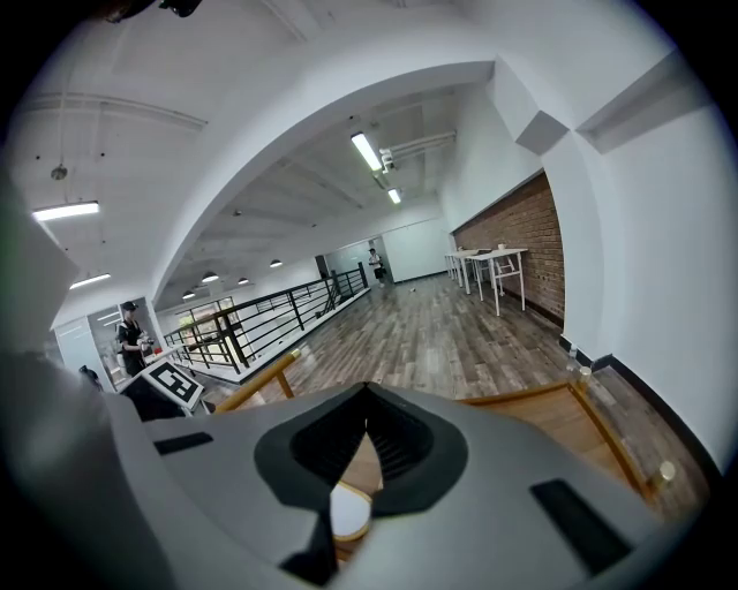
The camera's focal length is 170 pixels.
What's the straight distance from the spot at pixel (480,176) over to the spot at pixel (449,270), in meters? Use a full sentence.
The spot at pixel (480,176) and the spot at pixel (449,270) sit about 3.30 m from each other.
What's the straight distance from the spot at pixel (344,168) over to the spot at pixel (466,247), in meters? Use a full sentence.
The spot at pixel (344,168) and the spot at pixel (466,247) sit about 3.57 m from each other.
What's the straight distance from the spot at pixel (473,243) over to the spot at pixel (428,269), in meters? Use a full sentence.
The spot at pixel (473,243) and the spot at pixel (428,269) sit about 1.79 m from each other.
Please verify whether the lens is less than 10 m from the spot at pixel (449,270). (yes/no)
Yes
